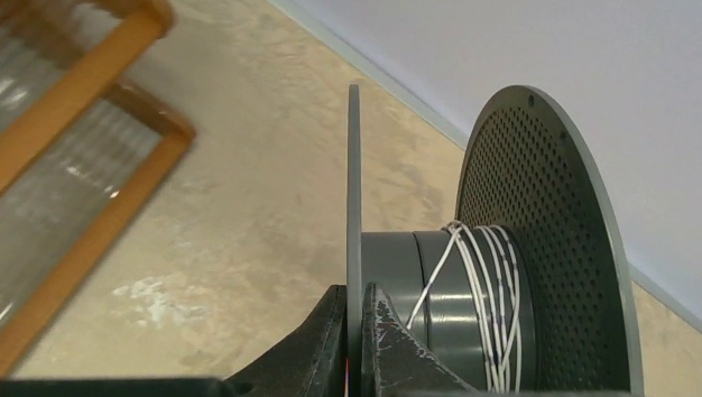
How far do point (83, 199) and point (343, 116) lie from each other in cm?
27.8

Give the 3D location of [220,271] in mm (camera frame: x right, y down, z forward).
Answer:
(-120, 68, 453)

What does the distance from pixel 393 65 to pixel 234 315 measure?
0.364m

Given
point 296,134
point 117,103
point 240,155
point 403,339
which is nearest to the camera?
point 403,339

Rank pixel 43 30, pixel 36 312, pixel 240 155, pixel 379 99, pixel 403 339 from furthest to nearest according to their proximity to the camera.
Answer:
pixel 379 99, pixel 240 155, pixel 43 30, pixel 36 312, pixel 403 339

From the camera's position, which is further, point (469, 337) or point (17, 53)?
point (17, 53)

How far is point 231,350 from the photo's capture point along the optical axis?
0.437m

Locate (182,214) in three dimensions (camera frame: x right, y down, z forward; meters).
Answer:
(-0.154, 0.015, 0.453)

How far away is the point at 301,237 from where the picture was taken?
49.7 cm

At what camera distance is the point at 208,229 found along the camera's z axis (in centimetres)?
46.0

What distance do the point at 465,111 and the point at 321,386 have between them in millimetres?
597

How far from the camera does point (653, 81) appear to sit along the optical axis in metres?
0.485

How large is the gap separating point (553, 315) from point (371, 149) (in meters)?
0.438

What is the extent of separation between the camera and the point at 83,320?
396 mm

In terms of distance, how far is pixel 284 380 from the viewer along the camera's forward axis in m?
0.075

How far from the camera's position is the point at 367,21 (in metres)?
0.588

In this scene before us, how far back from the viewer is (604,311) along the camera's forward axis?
11.8cm

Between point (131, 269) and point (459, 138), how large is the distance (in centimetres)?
42.3

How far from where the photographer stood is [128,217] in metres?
0.410

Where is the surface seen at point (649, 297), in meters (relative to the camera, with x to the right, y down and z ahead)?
(0.469, 0.155, 0.715)

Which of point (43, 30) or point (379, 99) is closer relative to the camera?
point (43, 30)

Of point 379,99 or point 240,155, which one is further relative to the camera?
point 379,99

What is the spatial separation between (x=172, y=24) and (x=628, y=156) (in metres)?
0.530
